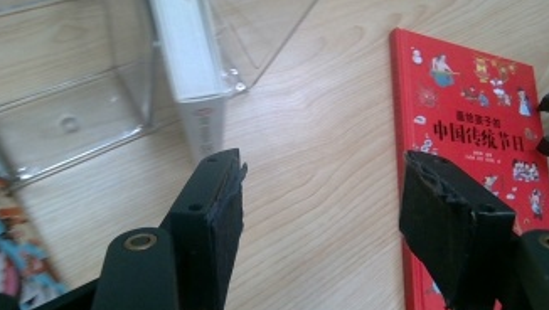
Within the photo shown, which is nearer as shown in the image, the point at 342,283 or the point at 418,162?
the point at 418,162

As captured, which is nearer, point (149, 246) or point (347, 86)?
point (149, 246)

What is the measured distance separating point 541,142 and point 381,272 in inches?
8.17

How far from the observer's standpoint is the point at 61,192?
0.214 metres

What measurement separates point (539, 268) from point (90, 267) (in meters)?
0.217

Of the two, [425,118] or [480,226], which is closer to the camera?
[480,226]

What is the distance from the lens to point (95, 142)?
0.227m

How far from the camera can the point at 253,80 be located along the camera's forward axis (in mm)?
273

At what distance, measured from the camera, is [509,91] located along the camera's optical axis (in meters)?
0.355

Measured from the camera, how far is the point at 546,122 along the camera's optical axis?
0.379 metres

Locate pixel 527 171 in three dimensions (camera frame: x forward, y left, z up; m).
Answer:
(0.337, -0.241, -0.015)

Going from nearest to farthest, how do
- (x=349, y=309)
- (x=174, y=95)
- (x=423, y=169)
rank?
(x=423, y=169)
(x=174, y=95)
(x=349, y=309)

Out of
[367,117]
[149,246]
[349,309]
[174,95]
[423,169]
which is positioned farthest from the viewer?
[367,117]

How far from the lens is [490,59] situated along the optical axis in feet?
1.170

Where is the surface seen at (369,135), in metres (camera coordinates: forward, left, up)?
(0.298, -0.078, 0.016)

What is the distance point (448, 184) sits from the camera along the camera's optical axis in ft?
0.270

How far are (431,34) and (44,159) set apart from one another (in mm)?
338

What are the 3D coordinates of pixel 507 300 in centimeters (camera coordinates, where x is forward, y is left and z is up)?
(6.8, -4.6, -2.8)

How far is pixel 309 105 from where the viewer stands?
285mm

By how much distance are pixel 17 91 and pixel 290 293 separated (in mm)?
210

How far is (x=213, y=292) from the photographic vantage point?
0.078 metres

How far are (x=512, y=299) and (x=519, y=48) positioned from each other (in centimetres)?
42.2

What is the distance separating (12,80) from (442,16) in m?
0.363
